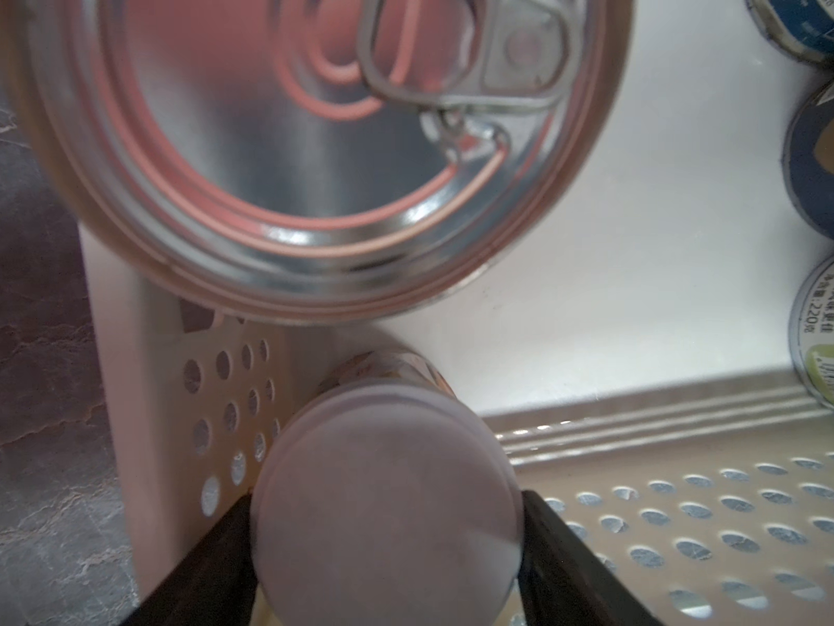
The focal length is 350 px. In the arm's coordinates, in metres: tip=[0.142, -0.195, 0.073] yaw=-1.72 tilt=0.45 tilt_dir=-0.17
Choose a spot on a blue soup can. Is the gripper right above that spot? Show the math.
Blue soup can: at (802, 33)
Spot straight below the gripper: (387, 509)
Gap right in the image ~ 0.175 m
Gap up in the image ~ 0.159 m
Image right, in the arm's axes = (cos(yaw), sin(yaw)) = (cos(-1.72), sin(-1.72)) = (-0.149, -0.989)
Image up, in the arm's axes = (-sin(yaw), cos(yaw)) = (0.989, -0.149)
Move = gap right * image right + gap up * image up = 0.175 * (-0.149, -0.989) + 0.159 * (0.989, -0.149) = (0.131, -0.197) m
Goal = tip + move = (0.142, -0.195) + (0.131, -0.197) = (0.273, -0.392) m
Length of the move = sqrt(0.131**2 + (-0.197)**2) = 0.237 m
Lined up (within 0.02 m)? 0.237 >= 0.02, so no
